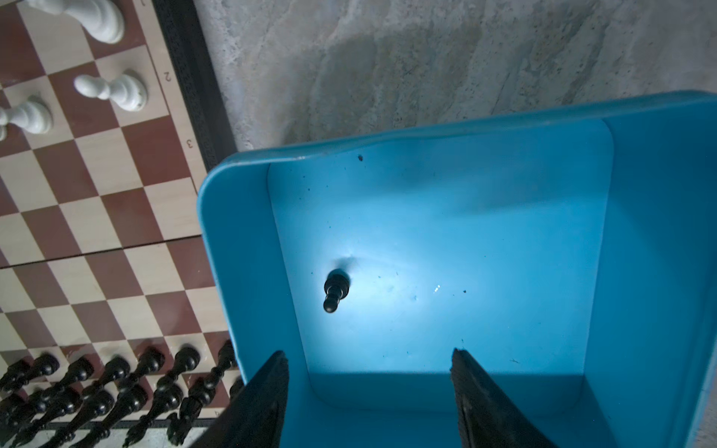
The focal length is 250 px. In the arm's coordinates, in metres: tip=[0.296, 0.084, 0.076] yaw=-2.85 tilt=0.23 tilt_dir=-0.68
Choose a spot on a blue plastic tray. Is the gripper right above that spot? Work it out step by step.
Blue plastic tray: pixel (521, 237)
Where the gripper would land: (379, 275)
Gap right in the image ~ 0.078 m
Gap up in the image ~ 0.028 m
Image right, in the arm's axes = (cos(yaw), sin(yaw)) = (cos(-2.85), sin(-2.85)) = (-0.958, -0.287)
Image up, in the arm's axes = (-sin(yaw), cos(yaw)) = (0.287, -0.958)
Move = gap right * image right + gap up * image up = 0.078 * (-0.958, -0.287) + 0.028 * (0.287, -0.958) = (-0.067, -0.049) m
Target = tip + move = (0.296, 0.084) + (-0.067, -0.049) = (0.229, 0.035) m
Distance to move = sqrt((-0.067)**2 + (-0.049)**2) = 0.083 m
Lined up (within 0.02 m)? 0.083 >= 0.02, so no
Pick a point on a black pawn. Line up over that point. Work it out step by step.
Black pawn: pixel (115, 372)
Where the gripper would land: (379, 275)
Gap right in the image ~ -0.187 m
Gap up in the image ~ -0.073 m
Image right, in the arm's axes = (cos(yaw), sin(yaw)) = (cos(-2.85), sin(-2.85)) = (-0.958, -0.287)
Image up, in the arm's axes = (-sin(yaw), cos(yaw)) = (0.287, -0.958)
Move = gap right * image right + gap up * image up = -0.187 * (-0.958, -0.287) + (-0.073) * (0.287, -0.958) = (0.158, 0.124) m
Target = tip + move = (0.296, 0.084) + (0.158, 0.124) = (0.454, 0.208) m
Distance to move = sqrt(0.158**2 + 0.124**2) = 0.201 m
Lined up before the move (within 0.02 m)? 0.201 >= 0.02, so no
